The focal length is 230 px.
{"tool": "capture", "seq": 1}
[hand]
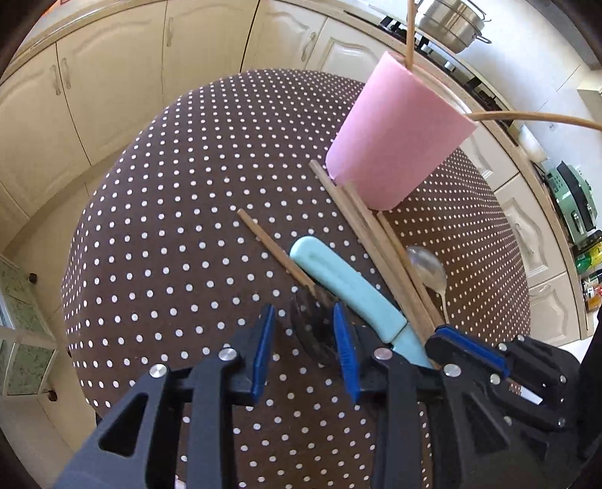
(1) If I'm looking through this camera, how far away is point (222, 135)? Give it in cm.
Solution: about 16.9 cm
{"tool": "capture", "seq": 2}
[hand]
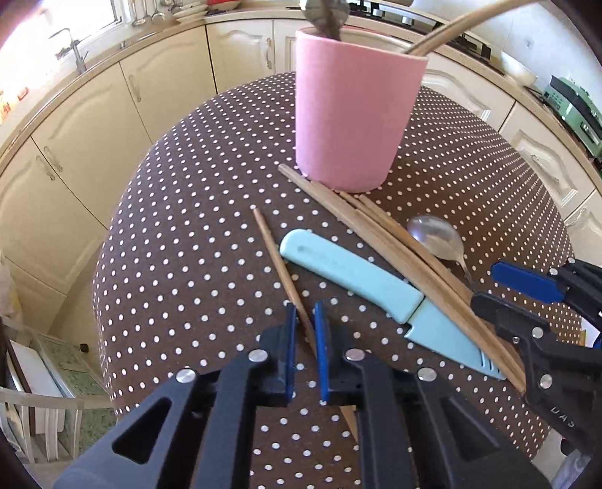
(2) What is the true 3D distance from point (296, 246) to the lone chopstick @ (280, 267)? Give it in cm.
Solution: about 1.5 cm
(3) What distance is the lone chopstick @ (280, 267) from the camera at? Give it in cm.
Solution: about 13.7 cm
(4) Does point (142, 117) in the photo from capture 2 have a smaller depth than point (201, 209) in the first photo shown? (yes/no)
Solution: no
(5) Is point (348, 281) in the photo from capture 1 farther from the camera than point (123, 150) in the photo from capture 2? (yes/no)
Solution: no
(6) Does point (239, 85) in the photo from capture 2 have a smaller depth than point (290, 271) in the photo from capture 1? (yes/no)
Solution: no
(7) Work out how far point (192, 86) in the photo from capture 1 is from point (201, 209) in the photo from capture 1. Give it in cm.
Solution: about 112.2 cm
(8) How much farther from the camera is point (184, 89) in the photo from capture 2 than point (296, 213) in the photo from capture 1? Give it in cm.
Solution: 66.3 cm
